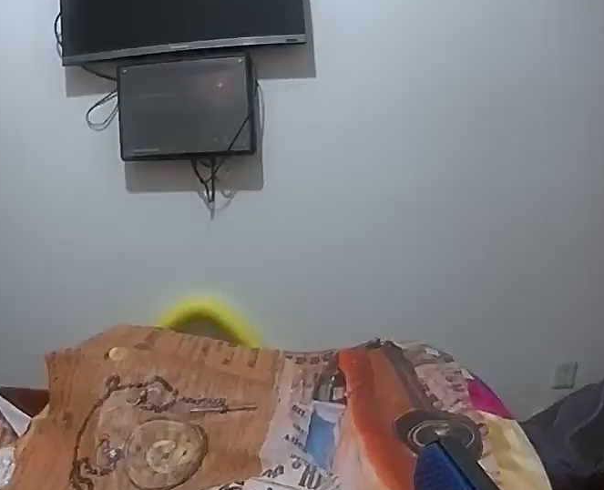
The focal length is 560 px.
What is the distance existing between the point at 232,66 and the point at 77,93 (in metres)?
0.50

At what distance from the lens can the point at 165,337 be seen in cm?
104.5

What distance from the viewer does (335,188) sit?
1.66m

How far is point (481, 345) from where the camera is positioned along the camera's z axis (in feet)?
5.68

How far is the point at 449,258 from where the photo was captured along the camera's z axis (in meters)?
1.69

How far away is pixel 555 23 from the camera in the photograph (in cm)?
158.4

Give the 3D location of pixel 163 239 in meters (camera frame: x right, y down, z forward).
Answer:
(-0.420, -0.020, 1.680)

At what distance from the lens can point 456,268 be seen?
1.70m

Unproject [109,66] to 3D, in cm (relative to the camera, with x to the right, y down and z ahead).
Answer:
(-56.7, -55.8, 160.1)

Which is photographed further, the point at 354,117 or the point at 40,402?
the point at 354,117

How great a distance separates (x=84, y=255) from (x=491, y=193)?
1285 millimetres

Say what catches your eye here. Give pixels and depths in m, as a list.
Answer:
- dark bag (587, 430): 1.447 m

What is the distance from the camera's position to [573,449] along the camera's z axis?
1411 mm

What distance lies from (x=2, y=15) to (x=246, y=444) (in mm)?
1602

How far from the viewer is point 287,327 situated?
67.84 inches

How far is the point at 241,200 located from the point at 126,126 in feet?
1.33

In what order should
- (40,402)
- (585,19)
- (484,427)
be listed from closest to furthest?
(484,427), (40,402), (585,19)

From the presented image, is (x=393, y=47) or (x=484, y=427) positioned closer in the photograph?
(x=484, y=427)
